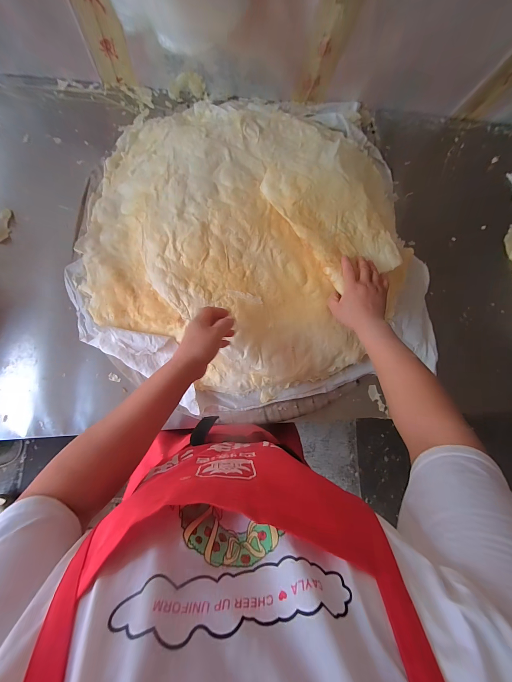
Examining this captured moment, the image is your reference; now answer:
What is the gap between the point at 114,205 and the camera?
22.32 inches

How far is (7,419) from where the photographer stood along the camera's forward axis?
1.795 ft

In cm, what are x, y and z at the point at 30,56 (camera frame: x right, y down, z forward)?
(-48.0, -60.2, 55.9)

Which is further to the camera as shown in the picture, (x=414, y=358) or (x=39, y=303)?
(x=39, y=303)

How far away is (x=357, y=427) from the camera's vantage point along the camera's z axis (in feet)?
4.963

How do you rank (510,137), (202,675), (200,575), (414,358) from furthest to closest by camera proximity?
(510,137) > (414,358) > (200,575) > (202,675)

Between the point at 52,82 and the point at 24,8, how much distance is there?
0.116m

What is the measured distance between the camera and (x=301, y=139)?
58.8 cm

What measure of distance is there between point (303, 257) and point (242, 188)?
19.2 cm

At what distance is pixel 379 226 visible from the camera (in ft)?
1.884

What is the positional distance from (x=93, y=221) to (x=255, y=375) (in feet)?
1.579

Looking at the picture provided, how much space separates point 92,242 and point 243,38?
514 mm

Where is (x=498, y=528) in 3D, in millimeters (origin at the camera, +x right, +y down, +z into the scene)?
(203, 157, 218)

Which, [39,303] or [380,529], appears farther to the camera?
[39,303]

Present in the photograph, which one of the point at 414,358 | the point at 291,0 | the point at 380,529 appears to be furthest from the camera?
the point at 291,0

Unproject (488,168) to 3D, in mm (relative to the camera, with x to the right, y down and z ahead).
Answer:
(646, -480, 737)

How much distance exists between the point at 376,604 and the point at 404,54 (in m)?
0.950

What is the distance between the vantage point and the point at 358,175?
582mm

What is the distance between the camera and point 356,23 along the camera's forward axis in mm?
527

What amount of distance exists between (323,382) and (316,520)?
1.305 ft

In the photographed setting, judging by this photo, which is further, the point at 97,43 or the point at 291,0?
the point at 97,43

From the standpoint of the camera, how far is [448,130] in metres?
0.727

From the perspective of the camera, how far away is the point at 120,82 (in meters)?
0.623
